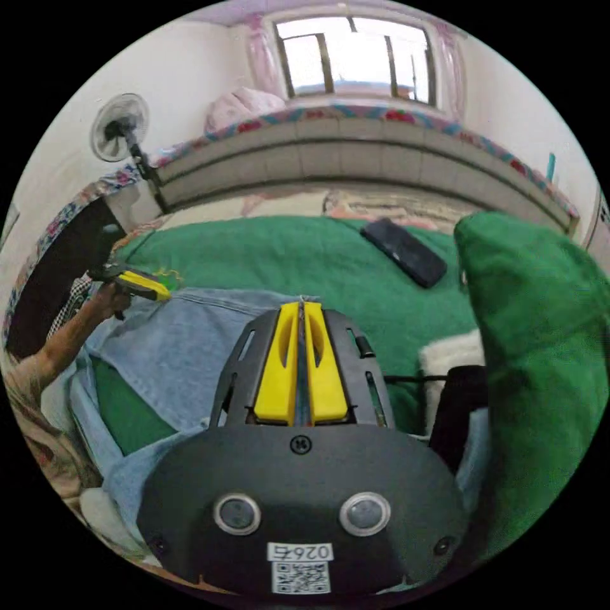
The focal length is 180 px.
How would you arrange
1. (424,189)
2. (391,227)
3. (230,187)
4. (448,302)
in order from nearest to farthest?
(448,302)
(391,227)
(424,189)
(230,187)

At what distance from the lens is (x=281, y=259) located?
43.0cm

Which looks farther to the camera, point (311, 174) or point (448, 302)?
point (311, 174)

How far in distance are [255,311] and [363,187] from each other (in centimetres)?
116.9

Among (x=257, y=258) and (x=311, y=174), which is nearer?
(x=257, y=258)

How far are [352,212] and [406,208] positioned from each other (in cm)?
21.8

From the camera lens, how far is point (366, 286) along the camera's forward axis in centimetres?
35.6

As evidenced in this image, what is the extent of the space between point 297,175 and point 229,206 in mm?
684

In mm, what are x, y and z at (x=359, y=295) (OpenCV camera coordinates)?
(107, -26, 348)

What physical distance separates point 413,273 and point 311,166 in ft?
3.866

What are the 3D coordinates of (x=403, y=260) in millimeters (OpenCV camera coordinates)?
(223, -110, 365)

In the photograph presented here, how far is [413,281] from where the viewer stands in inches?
13.68

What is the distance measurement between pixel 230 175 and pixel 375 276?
153.6 cm

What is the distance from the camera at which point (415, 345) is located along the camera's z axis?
0.903 feet

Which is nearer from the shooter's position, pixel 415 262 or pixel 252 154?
pixel 415 262

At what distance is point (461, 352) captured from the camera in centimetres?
19.7

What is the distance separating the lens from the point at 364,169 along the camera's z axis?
0.967m

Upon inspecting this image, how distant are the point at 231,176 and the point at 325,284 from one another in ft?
4.896

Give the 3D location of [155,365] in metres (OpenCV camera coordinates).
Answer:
(-0.344, 0.131, 0.306)

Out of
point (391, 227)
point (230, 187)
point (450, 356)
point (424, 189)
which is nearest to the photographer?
point (450, 356)

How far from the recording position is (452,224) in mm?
468

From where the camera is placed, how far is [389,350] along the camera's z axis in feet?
0.924

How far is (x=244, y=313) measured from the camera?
33.9 centimetres
